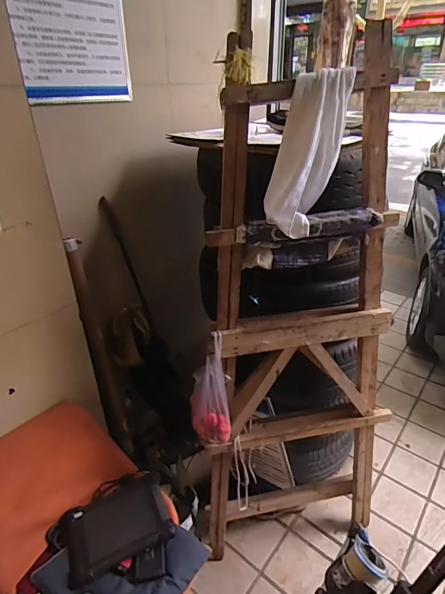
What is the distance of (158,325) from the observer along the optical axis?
1622 mm

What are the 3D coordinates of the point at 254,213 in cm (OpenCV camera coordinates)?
(9.0, -23.3, 106.3)

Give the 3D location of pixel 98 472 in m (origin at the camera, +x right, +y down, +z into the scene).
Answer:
(-0.415, 0.588, 1.269)

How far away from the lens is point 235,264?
42.86 inches

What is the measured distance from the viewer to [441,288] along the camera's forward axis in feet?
7.573

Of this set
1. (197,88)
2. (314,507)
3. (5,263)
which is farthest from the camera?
(314,507)

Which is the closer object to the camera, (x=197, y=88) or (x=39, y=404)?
(x=39, y=404)

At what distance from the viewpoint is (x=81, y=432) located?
120.9 centimetres

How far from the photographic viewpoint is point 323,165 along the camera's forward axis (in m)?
1.024

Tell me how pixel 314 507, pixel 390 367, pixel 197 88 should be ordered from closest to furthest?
pixel 197 88, pixel 314 507, pixel 390 367

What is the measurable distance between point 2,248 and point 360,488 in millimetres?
1532

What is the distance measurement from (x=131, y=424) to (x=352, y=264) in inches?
44.74

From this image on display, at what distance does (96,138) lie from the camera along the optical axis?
118.4 cm

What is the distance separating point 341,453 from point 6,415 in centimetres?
141.4

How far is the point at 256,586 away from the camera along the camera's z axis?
1.441 metres

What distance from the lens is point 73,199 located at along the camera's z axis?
1150mm

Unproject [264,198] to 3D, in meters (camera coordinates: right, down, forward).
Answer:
(0.120, -0.277, 1.071)

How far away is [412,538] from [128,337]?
4.706 ft

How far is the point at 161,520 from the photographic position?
3.914ft

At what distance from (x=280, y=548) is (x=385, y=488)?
0.573 metres

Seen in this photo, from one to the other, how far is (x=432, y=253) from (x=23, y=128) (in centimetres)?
250.6

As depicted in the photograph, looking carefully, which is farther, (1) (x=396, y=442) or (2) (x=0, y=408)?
(1) (x=396, y=442)

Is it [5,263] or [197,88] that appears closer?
[5,263]
